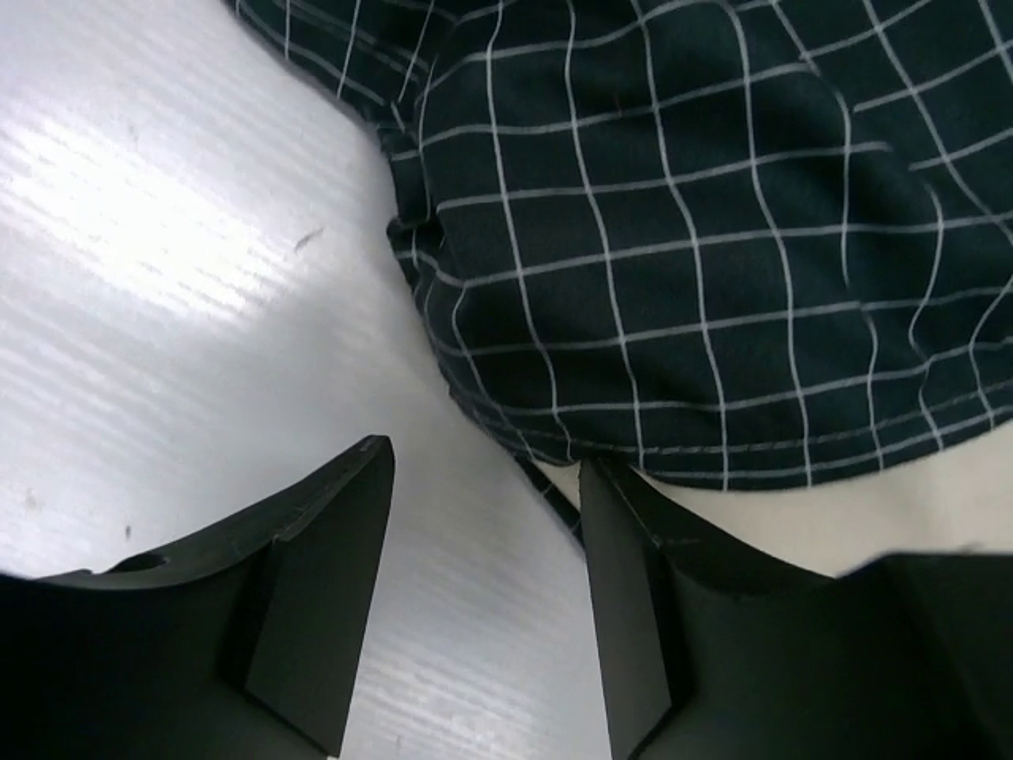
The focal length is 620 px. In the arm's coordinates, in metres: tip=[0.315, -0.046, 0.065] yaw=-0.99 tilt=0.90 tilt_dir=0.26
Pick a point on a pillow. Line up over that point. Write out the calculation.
Pillow: pixel (681, 285)
Spot straight below the gripper: (433, 435)
Error right in the picture ≈ 0.037 m
Error up in the picture ≈ 0.040 m
Picture right, in the arm's axes = (cos(yaw), sin(yaw)) = (cos(-0.99), sin(-0.99)) = (0.549, -0.836)
Picture up, in the arm's axes = (-sin(yaw), cos(yaw)) = (0.836, 0.549)
Move = error right × picture right + error up × picture up = 0.037 × (0.549, -0.836) + 0.040 × (0.836, 0.549) = (0.054, -0.009) m
New position = tip + move = (0.315, -0.046) + (0.054, -0.009) = (0.369, -0.055) m
Distance to move = √(0.054² + (-0.009)²) = 0.055 m
Lined up already (within 0.02 m)? 0.055 ≥ 0.02, so no
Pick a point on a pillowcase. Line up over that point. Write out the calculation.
Pillowcase: pixel (697, 238)
Spot straight below the gripper: (433, 435)
Error right in the picture ≈ 0.040 m
Error up in the picture ≈ 0.050 m
Picture right, in the arm's axes = (cos(yaw), sin(yaw)) = (cos(-0.99), sin(-0.99)) = (0.549, -0.836)
Picture up, in the arm's axes = (-sin(yaw), cos(yaw)) = (0.836, 0.549)
Move = error right × picture right + error up × picture up = 0.040 × (0.549, -0.836) + 0.050 × (0.836, 0.549) = (0.064, -0.006) m
New position = tip + move = (0.315, -0.046) + (0.064, -0.006) = (0.379, -0.052) m
Distance to move = √(0.064² + (-0.006)²) = 0.064 m
Lined up already (within 0.02 m)? 0.064 ≥ 0.02, so no
